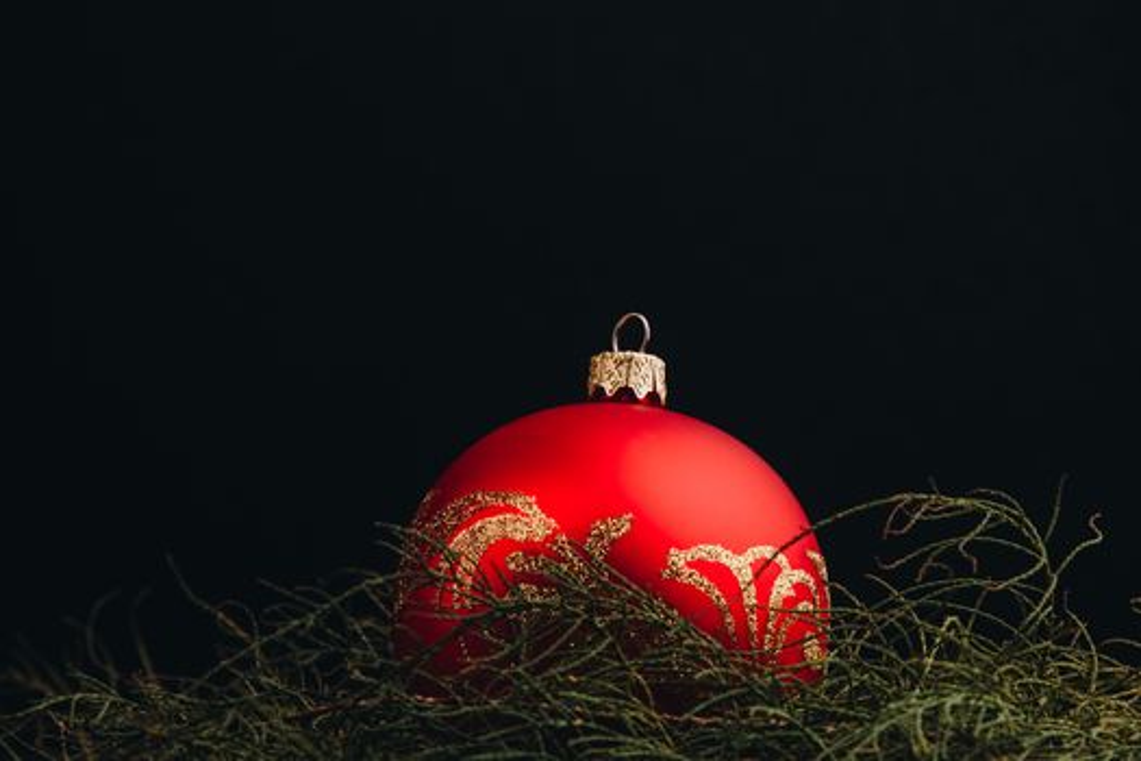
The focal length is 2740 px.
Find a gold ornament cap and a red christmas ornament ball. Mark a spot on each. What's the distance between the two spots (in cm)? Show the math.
Gold ornament cap: at (627, 370), depth ~ 52.5 cm
Red christmas ornament ball: at (624, 525), depth ~ 47.4 cm
Gap across the image ~ 2.7 cm
Depth gap = 52.5 - 47.4 = 5.1 cm
Straight-line distance = sqrt(gap across the image**2 + depth gap**2) = sqrt(2.7**2 + 5.1**2) = 5.8 cm
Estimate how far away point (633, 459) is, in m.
0.486
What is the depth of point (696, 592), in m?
0.470
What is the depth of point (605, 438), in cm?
49.1
